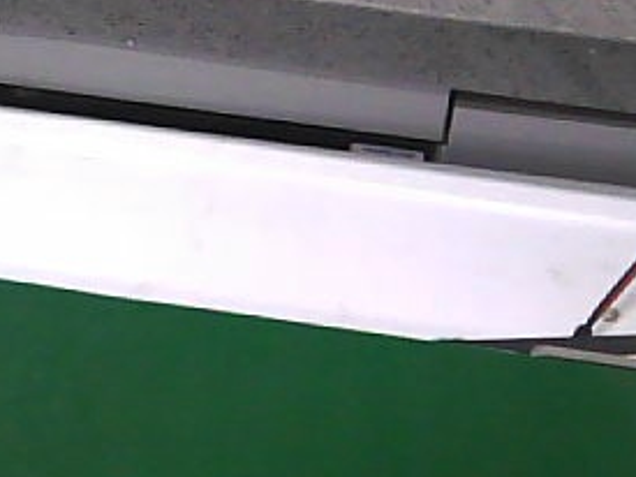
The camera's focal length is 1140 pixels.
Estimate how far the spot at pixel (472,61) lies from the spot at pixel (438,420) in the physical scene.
Around 20.6 centimetres.

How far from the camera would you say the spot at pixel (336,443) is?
Around 37.4 centimetres.

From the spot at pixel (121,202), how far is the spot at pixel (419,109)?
Around 15.5 centimetres.

